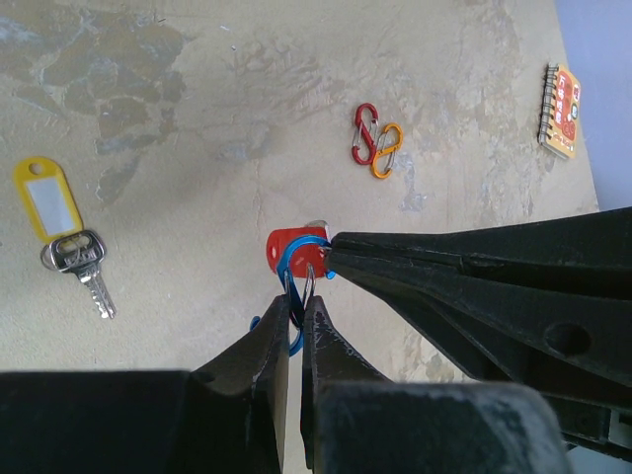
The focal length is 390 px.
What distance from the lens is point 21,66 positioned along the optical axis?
0.649 feet

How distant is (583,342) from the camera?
0.302ft

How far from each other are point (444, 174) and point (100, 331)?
1.057 ft

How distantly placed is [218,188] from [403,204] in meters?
0.172

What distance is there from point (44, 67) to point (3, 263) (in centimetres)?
10.6

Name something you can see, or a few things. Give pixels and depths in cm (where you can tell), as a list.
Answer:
- small spiral notebook (560,97): 48.2 cm
- orange clip (386,150): 33.3 cm
- red-headed key (309,257): 14.7 cm
- red clip (364,133): 32.0 cm
- blue carabiner keyring (288,276)

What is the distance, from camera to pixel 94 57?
0.215m

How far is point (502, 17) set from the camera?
42.7 cm

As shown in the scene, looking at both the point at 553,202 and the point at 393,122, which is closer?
the point at 393,122

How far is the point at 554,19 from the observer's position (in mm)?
487

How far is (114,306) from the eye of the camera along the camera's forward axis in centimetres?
22.6

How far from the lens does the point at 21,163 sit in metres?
0.197

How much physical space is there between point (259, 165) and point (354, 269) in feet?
0.539

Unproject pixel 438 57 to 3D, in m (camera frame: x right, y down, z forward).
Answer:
(0.115, -0.178, 0.372)

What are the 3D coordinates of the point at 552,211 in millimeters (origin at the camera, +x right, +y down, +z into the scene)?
(306, -38, 503)

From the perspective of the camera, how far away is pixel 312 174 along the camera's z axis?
0.977 ft

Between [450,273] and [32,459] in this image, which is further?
[450,273]

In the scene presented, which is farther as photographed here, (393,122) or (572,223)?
(393,122)
